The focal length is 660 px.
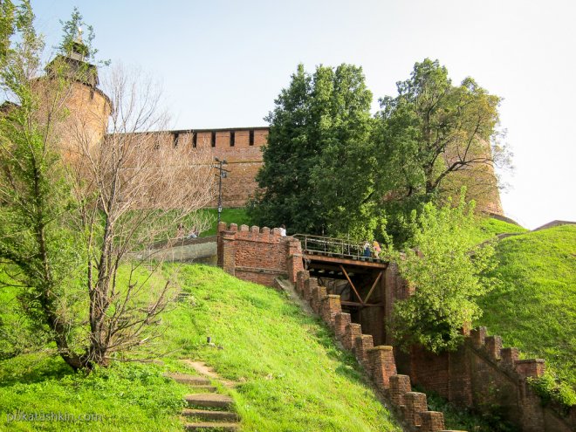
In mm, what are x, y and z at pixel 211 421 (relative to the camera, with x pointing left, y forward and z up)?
(1468, 12633, -3961)

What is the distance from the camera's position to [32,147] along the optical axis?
12148 mm

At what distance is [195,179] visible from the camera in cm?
2744

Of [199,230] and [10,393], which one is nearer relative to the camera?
[10,393]

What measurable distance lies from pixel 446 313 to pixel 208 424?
10983mm

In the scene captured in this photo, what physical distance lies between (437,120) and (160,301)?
22032 millimetres

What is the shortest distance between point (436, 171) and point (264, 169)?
8526 millimetres

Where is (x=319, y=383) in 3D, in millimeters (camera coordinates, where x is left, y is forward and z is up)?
(-793, 16344, -4169)

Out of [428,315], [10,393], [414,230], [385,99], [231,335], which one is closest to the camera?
[10,393]

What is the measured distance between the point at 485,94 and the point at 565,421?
57.5 ft

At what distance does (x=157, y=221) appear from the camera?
20016mm

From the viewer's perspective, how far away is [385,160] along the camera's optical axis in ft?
93.1

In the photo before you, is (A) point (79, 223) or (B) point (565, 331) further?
(B) point (565, 331)

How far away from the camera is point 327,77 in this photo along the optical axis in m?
33.8

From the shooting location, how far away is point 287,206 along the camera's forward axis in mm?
31000

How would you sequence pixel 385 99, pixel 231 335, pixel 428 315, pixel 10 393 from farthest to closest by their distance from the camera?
pixel 385 99 → pixel 428 315 → pixel 231 335 → pixel 10 393

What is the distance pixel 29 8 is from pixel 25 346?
6411 mm

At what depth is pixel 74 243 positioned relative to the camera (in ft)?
42.7

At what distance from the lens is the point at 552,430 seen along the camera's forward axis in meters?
18.1

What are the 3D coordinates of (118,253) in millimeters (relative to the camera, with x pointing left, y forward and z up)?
(3426, 13258, -757)

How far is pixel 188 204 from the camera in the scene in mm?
22328

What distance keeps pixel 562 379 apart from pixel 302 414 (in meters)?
9.83

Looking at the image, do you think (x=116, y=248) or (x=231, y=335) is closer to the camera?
(x=116, y=248)
